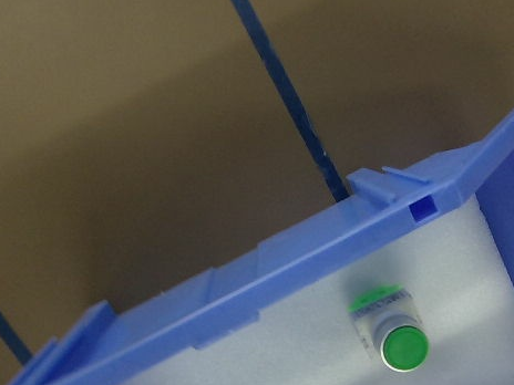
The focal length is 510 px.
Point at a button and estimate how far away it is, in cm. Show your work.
Location: (397, 343)
Edges: (388, 365), (421, 332)
Size in pixels = √((421 - 388)² + (365 - 332)²) = 47 px
Real size ≈ 2.8 cm
Distance = focal length × real size / size in pixels = 510 × 2.8 / 47 = 30.4 cm
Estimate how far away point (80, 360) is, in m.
0.28
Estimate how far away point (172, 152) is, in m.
0.33
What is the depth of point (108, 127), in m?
0.32
